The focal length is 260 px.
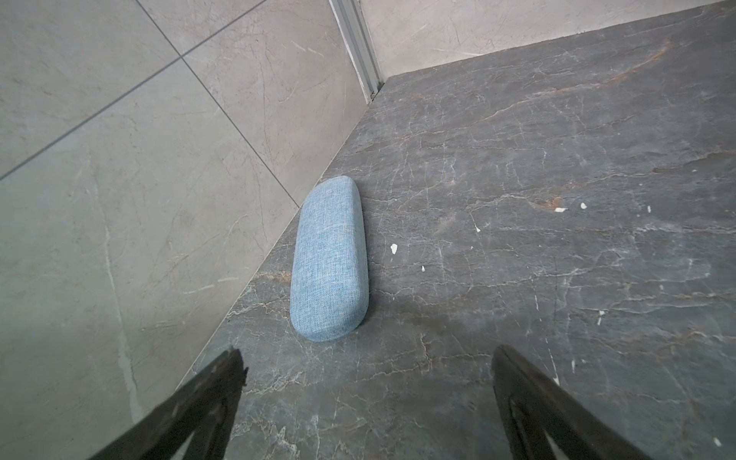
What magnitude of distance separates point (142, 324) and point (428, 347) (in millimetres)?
284

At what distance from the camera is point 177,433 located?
0.214 ft

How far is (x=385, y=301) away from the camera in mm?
202

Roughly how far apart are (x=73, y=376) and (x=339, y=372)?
0.24 meters

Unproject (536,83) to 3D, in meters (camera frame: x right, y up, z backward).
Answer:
(0.192, 0.145, -0.291)

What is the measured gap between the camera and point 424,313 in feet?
0.60

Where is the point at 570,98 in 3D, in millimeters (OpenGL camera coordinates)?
(203, 114, -257)

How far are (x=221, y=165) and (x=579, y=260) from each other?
356 millimetres

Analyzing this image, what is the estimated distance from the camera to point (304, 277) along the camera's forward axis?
20.2 cm

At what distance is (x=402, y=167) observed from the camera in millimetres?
293

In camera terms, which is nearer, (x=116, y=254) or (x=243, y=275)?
(x=116, y=254)

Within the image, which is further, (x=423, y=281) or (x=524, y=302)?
(x=423, y=281)

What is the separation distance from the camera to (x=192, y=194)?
289 mm

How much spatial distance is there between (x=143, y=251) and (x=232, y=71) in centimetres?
21.7

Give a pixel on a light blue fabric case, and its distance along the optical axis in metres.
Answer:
(329,259), 0.202 metres

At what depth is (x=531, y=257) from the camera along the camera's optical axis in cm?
17.8

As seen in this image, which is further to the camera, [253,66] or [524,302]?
[253,66]

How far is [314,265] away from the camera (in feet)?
0.67
